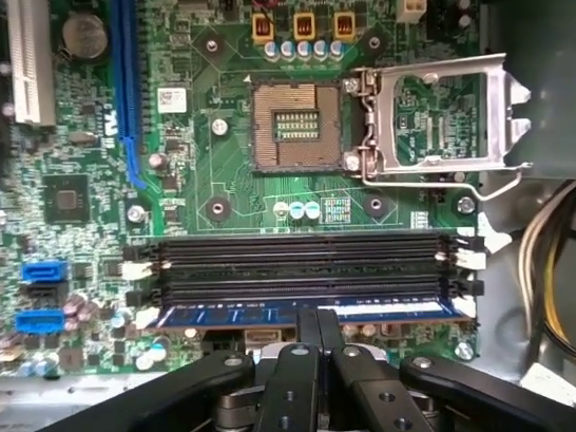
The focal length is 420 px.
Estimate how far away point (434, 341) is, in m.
0.21
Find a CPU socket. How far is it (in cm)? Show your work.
Location: (291, 124)
Edges: (295, 83), (297, 171)
Size in pixels = √((297 - 295)² + (171 - 83)²) = 88 px
Physical size ≈ 4.1 cm
Depth = focal length · physical size / size in pixels = 420 · 4.1 / 88 = 19.6 cm
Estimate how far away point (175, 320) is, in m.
0.18
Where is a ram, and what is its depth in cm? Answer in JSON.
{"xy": [234, 315], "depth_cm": 18.5}
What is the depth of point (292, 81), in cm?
19.3
